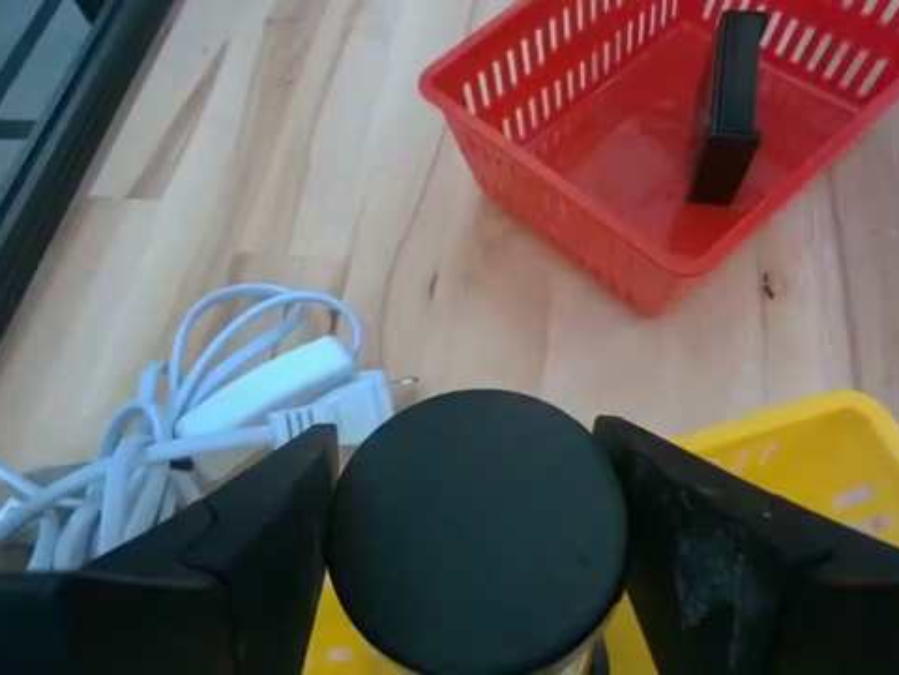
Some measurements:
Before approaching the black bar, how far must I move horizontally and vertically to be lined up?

Right: 0.094 metres; up: 0.062 metres.

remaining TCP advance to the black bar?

0.119 metres.

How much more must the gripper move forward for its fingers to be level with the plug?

0.073 metres.

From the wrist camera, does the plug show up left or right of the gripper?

Left.

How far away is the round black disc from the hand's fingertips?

0.023 metres.

